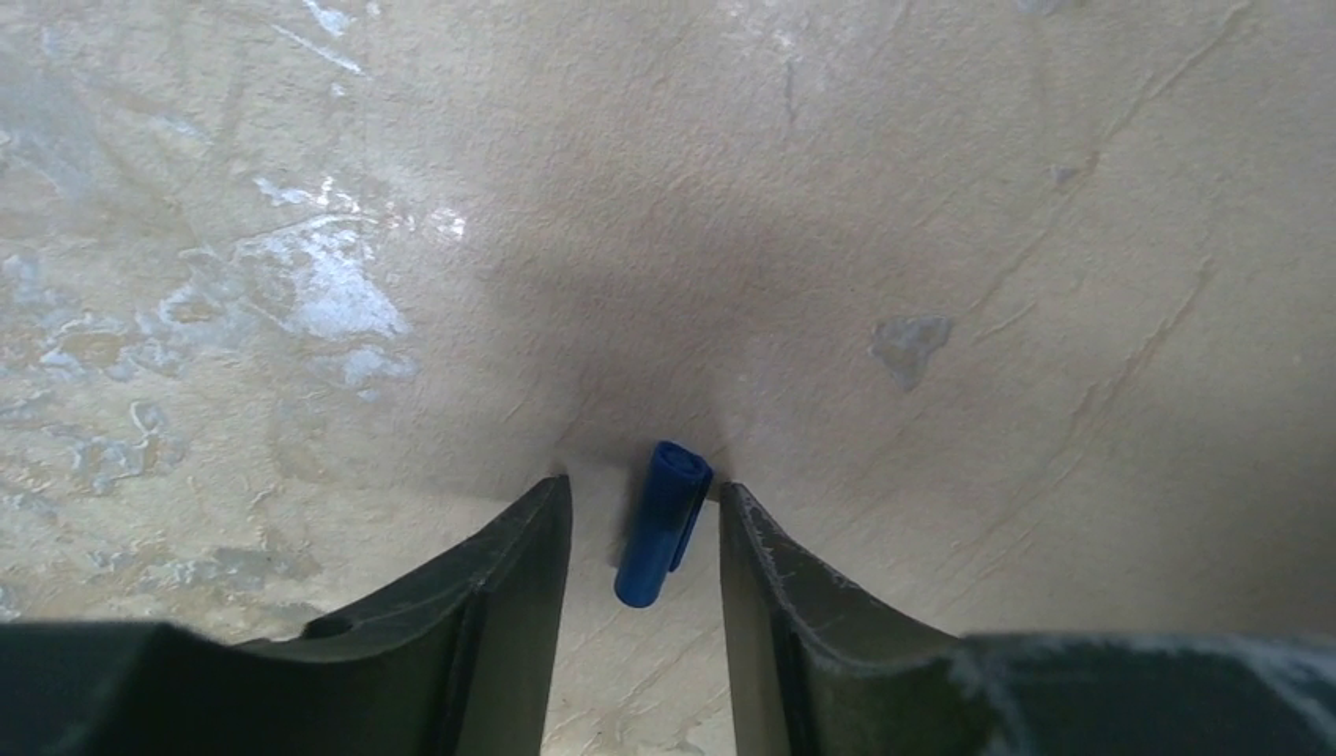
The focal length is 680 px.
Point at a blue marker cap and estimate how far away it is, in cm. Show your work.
Position in the image: (679, 476)
Edge pixels: (633, 517), (688, 538)
Size in the image = √((688 − 633)² + (538 − 517)²) = 59 px
True size ≈ 1.3 cm
Distance = focal length × true size / size in the image = 680 × 1.3 / 59 = 15.0 cm
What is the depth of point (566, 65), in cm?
10.7
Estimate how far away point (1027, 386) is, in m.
0.146
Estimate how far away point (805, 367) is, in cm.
13.9
